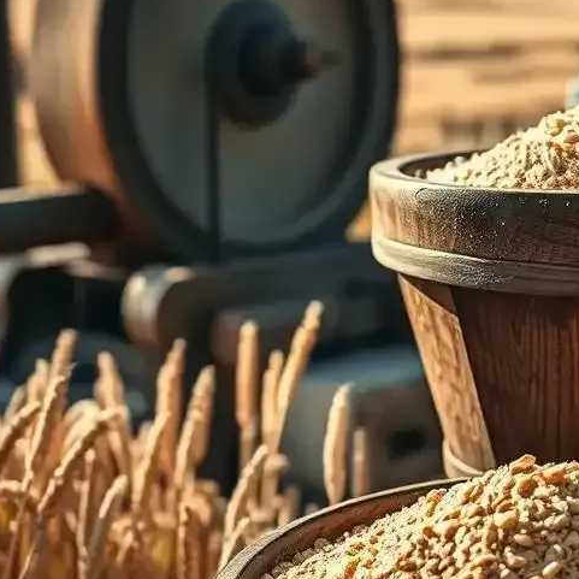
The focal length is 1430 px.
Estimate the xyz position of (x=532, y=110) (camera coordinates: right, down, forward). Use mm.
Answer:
(1629, -1202, 9522)

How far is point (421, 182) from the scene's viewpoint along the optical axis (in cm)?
144

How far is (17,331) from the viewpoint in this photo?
2859 mm

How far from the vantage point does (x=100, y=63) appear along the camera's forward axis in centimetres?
254

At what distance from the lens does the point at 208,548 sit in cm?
186

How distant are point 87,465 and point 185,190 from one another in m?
1.08

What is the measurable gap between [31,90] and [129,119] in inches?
9.6

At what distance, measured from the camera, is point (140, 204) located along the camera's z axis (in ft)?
8.68

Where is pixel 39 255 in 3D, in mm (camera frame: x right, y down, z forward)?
(-511, -69, 2940)

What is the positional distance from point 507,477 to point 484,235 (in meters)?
0.29

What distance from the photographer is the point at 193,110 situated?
9.12ft

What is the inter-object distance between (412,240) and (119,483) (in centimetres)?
39

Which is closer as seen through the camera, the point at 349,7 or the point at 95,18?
the point at 95,18

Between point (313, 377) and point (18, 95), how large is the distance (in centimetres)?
114

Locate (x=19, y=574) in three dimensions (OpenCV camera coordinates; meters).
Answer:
(-0.30, 0.32, 1.62)

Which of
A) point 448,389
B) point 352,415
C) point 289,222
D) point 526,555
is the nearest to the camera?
point 526,555

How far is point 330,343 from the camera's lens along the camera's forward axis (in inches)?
109

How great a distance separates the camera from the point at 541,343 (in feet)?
4.60

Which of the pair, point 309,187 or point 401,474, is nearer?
point 401,474

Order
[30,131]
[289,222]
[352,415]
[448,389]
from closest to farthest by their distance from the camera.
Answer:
[448,389]
[352,415]
[289,222]
[30,131]

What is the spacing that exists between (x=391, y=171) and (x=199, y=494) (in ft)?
2.04

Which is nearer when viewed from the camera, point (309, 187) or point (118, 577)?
point (118, 577)

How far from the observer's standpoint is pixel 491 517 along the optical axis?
3.69 ft
